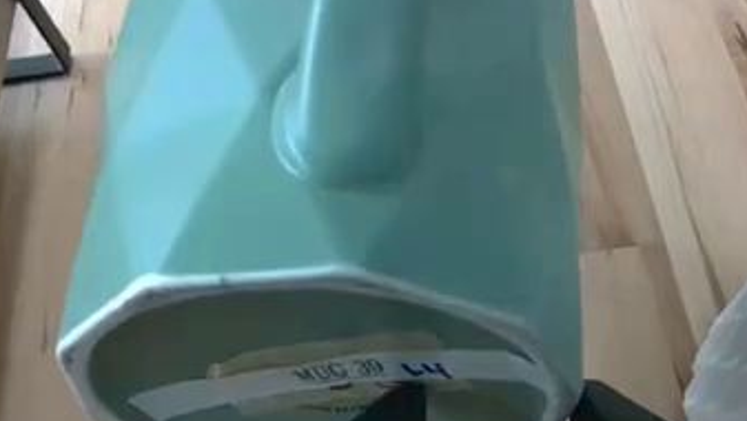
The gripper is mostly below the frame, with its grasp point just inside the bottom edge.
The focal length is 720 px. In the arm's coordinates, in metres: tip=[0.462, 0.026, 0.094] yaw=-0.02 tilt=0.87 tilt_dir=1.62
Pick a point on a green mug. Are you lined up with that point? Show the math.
Green mug: at (331, 249)
Spot straight below the gripper: (508, 412)
Gap right in the image ~ -0.017 m
Gap up in the image ~ 0.004 m
Image right, in the arm's axes = (cos(yaw), sin(yaw)) = (cos(-0.02), sin(-0.02)) = (1.000, -0.020)
Image up, in the arm's axes = (-sin(yaw), cos(yaw)) = (0.020, 1.000)
Move = gap right * image right + gap up * image up = -0.017 * (1.000, -0.020) + 0.004 * (0.020, 1.000) = (-0.017, 0.004) m
Goal = tip + move = (0.462, 0.026) + (-0.017, 0.004) = (0.445, 0.030) m
Distance to move = sqrt((-0.017)**2 + 0.004**2) = 0.017 m
Lined up (within 0.02 m)? 0.017 < 0.02, so yes
